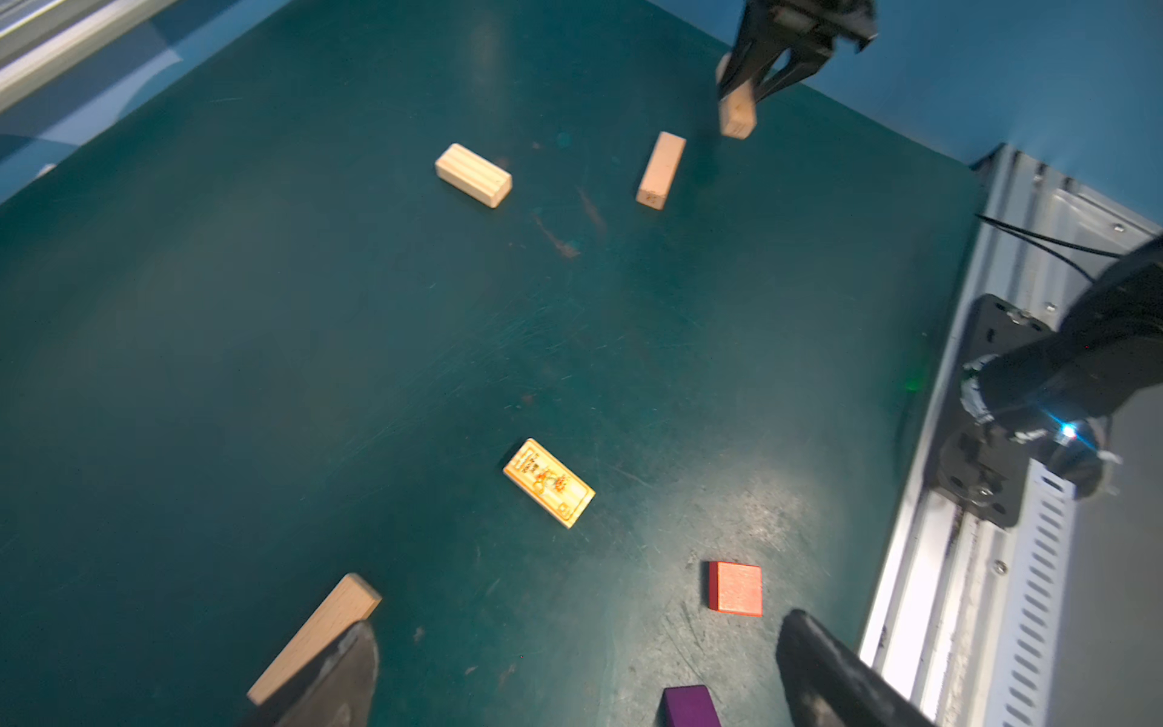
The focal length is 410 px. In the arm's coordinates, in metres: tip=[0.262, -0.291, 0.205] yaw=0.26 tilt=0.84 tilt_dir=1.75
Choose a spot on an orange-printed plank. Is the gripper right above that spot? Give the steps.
Orange-printed plank: at (549, 483)
Where the gripper would land: (542, 592)
Offset right in the image ≈ 0.003 m
Offset up in the image ≈ 0.065 m
Image right, in the arm's axes = (cos(yaw), sin(yaw)) = (cos(0.26), sin(0.26)) = (0.966, 0.257)
Image up, in the arm's axes = (-sin(yaw), cos(yaw)) = (-0.257, 0.966)
Move = offset right * image right + offset up * image up = 0.003 * (0.966, 0.257) + 0.065 * (-0.257, 0.966) = (-0.014, 0.064) m
Goal = tip + move = (0.262, -0.291) + (-0.014, 0.064) = (0.248, -0.227) m
Length of the move = sqrt((-0.014)^2 + 0.064^2) = 0.066 m
Lined up (within 0.02 m)? 0.066 >= 0.02, so no
